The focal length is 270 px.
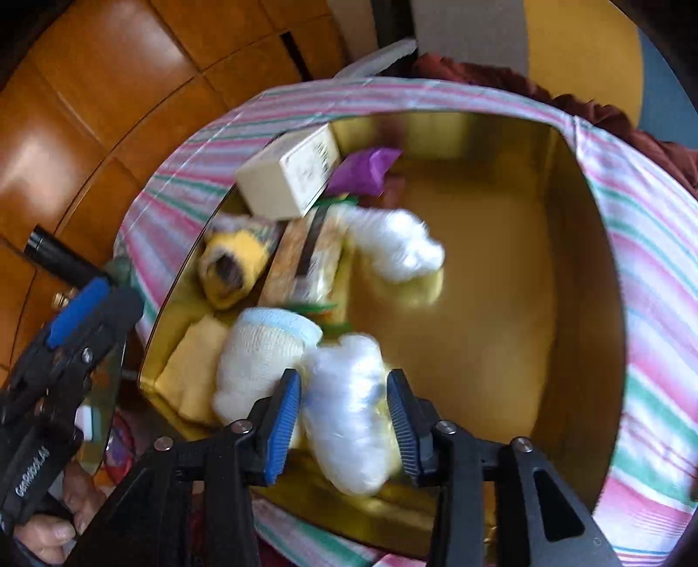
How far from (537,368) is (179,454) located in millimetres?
172

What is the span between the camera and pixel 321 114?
333 mm

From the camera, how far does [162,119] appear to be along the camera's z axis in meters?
0.519

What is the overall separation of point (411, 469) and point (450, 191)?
19.9 centimetres

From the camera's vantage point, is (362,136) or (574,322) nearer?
(574,322)

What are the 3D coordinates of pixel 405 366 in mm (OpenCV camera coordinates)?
(35, 35, 149)

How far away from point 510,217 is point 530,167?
0.227 feet

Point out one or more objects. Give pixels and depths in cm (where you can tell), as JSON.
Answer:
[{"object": "gold tin", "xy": [580, 270]}, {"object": "rolled sock", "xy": [262, 353], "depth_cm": 12.8}]

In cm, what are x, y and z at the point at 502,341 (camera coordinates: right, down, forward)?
(9.2, 2.1, 13.5)

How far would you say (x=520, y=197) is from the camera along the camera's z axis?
0.167 metres

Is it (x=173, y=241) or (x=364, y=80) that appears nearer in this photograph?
(x=173, y=241)

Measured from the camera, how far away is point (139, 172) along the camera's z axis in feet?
1.804

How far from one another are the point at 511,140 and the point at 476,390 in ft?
0.650

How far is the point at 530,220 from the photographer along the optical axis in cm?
15.7

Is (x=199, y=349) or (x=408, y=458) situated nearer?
(x=408, y=458)

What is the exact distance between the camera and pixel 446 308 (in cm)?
15.5

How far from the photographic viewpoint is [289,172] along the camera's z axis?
170 millimetres

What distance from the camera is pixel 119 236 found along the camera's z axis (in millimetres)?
458
